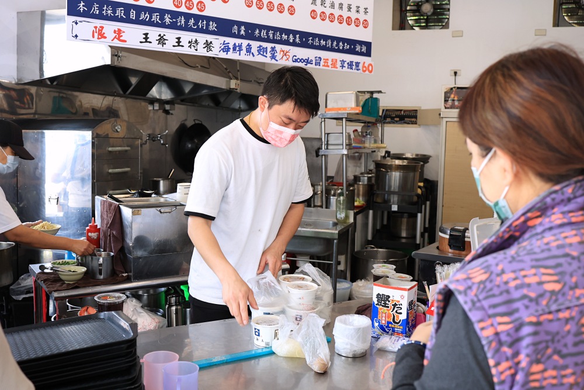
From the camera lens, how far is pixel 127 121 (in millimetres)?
5000

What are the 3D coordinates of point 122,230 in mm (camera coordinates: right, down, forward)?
(-1029, 216, 3111)

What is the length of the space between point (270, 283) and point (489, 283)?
45.0 inches

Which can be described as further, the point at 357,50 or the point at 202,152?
the point at 357,50

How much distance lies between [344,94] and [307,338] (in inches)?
142

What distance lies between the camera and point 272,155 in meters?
2.26

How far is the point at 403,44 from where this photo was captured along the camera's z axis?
24.8ft

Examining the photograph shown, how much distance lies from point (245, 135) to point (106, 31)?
887 mm

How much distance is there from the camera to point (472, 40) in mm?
7230

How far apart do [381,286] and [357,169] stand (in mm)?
5137

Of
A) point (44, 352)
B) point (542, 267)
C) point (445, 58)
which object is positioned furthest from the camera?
point (445, 58)

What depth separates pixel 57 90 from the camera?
16.4ft

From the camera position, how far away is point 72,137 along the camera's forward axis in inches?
173

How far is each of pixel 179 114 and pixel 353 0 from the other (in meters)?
4.13

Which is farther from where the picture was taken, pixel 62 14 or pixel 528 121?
pixel 62 14

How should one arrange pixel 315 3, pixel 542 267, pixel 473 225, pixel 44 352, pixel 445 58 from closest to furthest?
pixel 542 267 → pixel 44 352 → pixel 473 225 → pixel 315 3 → pixel 445 58

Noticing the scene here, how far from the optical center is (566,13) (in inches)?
274

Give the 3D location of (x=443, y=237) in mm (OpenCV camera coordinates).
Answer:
(829, 233, 2807)

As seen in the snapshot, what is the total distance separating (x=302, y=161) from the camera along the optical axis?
2.48 meters

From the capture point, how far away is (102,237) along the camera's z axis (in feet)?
10.7

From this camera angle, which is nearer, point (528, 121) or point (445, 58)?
point (528, 121)

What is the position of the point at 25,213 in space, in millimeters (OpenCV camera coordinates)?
(-2278, 155, 4395)

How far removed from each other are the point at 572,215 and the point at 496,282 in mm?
166
